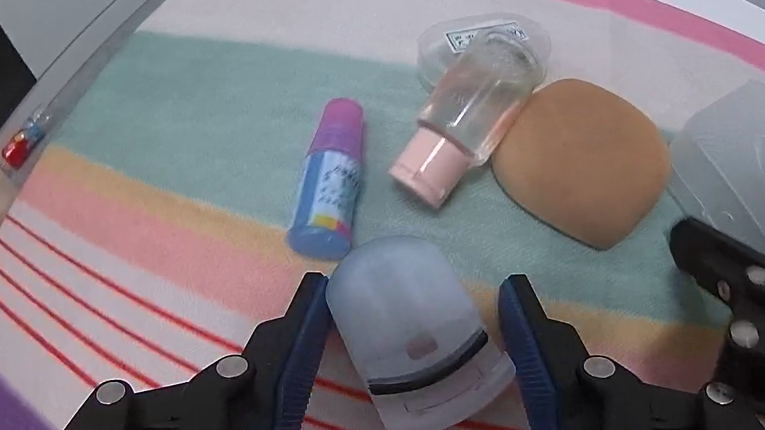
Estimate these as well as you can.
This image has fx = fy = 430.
Q1. If the robot picked up the striped towel located at <151, 265>, which way would it have to carry it in the image to reach the blue tube located at <329, 188>, down or up?
A1. Up

Q2. Imagine someone sliding the striped towel located at <151, 265> over to the frosted eyelash curler case located at <416, 334>. Right or left, in the image?
A2. Right

Q3. Up or down in the image: which way must the frosted eyelash curler case located at <416, 334> move to reach the blue tube located at <329, 188>?
A3. Up

Q4. At a 4 centimetres opening, is the blue tube located at <329, 188> narrow enough for the gripper fingers?
A4. Yep

Q5. Would a person carrying the blue tube located at <329, 188> over to the striped towel located at <151, 265> have to move it toward the right or the left side of the photo?
A5. Left

